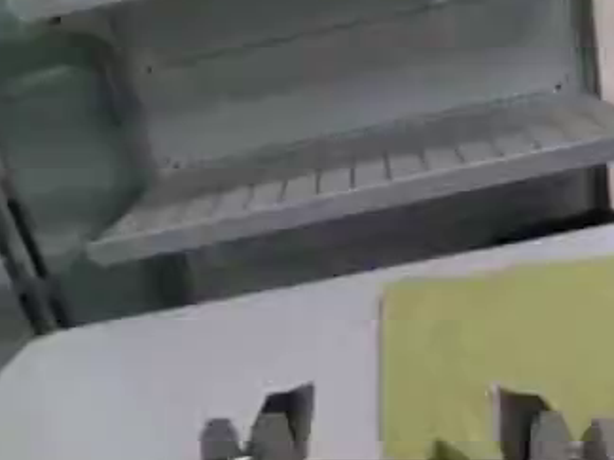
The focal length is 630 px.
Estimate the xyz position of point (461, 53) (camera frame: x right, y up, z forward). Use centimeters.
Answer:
(30.4, 34.4, 121.1)

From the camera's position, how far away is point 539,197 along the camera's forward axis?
1260 mm

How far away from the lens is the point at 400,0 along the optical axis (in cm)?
118.7

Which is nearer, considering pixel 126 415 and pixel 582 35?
pixel 126 415

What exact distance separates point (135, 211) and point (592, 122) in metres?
0.790

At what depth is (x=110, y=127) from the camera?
47.90 inches

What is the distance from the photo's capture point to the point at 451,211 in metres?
1.275

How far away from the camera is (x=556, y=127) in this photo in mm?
1010

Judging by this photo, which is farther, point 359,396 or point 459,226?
point 459,226

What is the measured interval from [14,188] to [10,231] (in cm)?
5.9

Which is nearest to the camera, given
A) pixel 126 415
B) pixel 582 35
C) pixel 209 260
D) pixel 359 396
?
pixel 359 396

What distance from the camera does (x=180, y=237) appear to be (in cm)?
97.9

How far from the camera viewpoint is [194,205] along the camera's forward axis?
107.5 centimetres

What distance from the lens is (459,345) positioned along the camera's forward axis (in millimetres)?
377

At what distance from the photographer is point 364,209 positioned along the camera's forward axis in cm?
95.1

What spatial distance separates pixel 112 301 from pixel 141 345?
60.4cm

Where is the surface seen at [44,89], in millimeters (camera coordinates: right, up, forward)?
(-398, 214, 1004)

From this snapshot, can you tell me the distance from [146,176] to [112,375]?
2.922ft

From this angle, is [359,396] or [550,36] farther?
[550,36]

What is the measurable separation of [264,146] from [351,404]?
98.6 centimetres

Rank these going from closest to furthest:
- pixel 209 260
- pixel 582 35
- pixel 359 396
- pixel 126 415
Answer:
pixel 359 396, pixel 126 415, pixel 582 35, pixel 209 260

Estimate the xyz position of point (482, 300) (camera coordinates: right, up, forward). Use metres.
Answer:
(0.122, -0.049, 0.422)

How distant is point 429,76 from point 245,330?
89.6 centimetres
